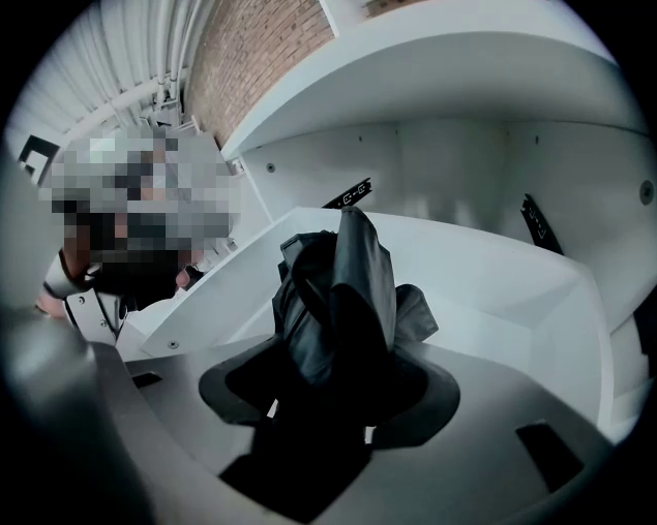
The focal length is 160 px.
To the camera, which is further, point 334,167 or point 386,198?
point 386,198

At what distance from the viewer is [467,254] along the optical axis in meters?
0.101

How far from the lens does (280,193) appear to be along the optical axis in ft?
0.764

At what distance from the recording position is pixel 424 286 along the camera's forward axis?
0.497 ft

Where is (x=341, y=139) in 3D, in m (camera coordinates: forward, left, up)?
(0.279, -0.028, 0.261)

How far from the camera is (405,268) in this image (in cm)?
15.7

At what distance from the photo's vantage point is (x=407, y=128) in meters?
0.416

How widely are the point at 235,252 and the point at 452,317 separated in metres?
0.259

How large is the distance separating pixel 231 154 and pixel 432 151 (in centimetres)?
60.5

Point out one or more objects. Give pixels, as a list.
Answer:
- black folded umbrella [339,299]
- open white drawer [494,277]

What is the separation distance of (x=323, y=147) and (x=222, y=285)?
0.289m

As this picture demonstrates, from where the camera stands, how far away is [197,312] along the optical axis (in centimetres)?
15.7

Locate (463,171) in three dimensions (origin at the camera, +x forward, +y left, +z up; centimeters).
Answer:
(38.4, -45.3, 30.7)

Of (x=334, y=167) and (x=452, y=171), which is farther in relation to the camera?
(x=452, y=171)

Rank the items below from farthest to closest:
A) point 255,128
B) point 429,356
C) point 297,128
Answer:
point 297,128 > point 255,128 > point 429,356

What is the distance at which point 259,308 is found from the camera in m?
0.216

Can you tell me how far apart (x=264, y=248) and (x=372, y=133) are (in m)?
0.417

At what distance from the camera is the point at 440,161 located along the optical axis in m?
0.419
